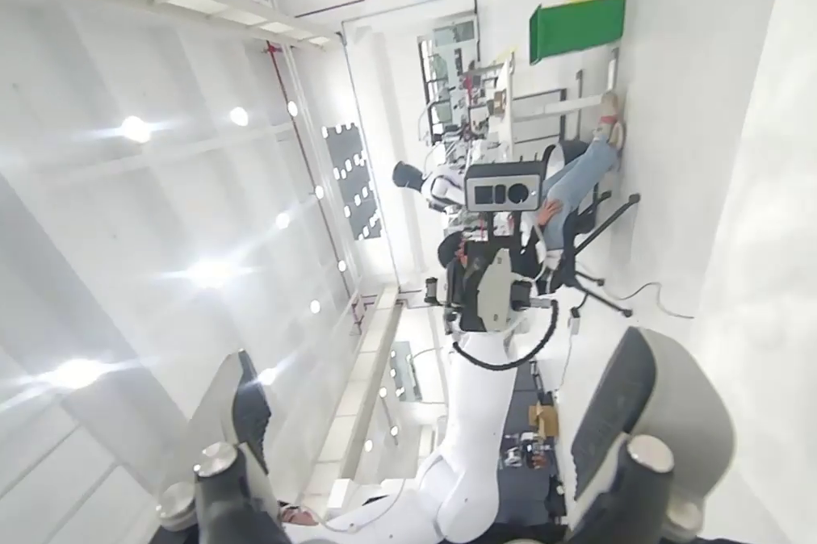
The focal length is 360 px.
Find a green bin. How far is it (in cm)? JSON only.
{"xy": [571, 27], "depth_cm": 192.1}
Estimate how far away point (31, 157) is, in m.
3.130
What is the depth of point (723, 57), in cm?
128.0
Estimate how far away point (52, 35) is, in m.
3.338
